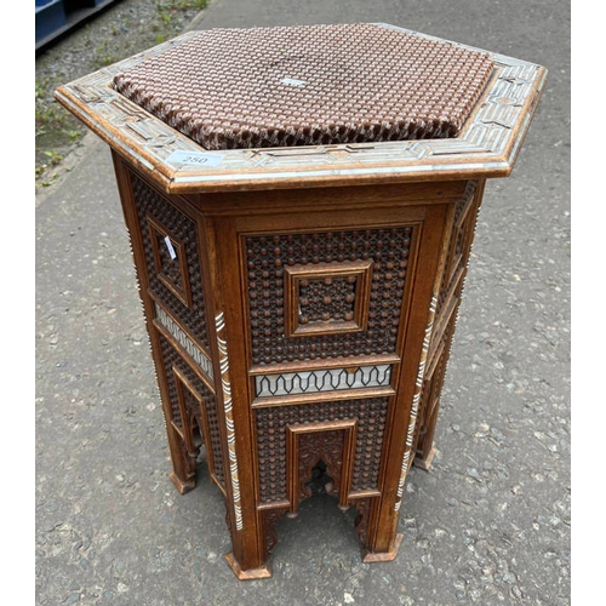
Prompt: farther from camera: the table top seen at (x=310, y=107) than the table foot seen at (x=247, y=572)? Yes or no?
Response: no

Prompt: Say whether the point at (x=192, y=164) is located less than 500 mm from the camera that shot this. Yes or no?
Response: no

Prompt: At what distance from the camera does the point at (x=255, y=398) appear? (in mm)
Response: 932 mm

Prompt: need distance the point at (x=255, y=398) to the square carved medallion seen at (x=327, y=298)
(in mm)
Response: 146 mm

